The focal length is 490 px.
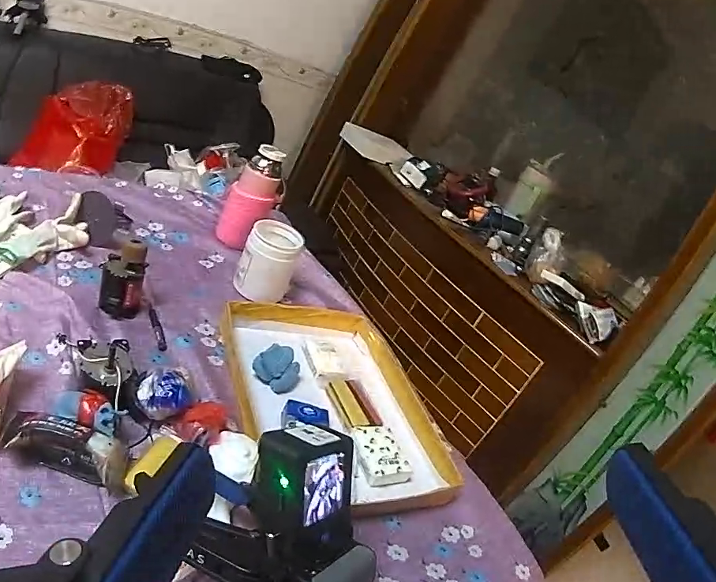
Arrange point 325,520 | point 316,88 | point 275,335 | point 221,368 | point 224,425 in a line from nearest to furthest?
point 325,520 < point 224,425 < point 221,368 < point 275,335 < point 316,88

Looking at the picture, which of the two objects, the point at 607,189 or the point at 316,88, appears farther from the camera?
the point at 316,88

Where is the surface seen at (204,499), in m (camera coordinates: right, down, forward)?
(-0.039, 0.051, 0.108)

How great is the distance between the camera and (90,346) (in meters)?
0.44

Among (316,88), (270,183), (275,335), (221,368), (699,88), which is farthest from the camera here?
(316,88)

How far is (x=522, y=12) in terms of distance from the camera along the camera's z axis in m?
1.42

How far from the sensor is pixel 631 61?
110.6 centimetres

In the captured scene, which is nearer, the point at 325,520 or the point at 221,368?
the point at 325,520

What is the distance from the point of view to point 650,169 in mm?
1066

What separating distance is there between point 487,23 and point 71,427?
1763 millimetres

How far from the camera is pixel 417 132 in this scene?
178.5 centimetres

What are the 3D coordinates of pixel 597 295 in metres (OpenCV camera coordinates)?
(0.616, 0.009, 1.145)

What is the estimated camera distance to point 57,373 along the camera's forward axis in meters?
0.45

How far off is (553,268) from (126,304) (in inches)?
39.44

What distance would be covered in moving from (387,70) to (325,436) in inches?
64.04

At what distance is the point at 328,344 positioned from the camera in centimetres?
69.1

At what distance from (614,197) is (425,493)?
997 mm

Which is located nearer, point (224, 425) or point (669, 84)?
point (224, 425)

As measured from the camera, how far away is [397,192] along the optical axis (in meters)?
1.51

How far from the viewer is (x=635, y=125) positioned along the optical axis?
110.3cm

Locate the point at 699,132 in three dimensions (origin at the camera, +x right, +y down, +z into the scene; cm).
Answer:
(84.1, -41.2, 94.8)

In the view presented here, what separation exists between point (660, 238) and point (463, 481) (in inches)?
32.90

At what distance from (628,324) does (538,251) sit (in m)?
0.33
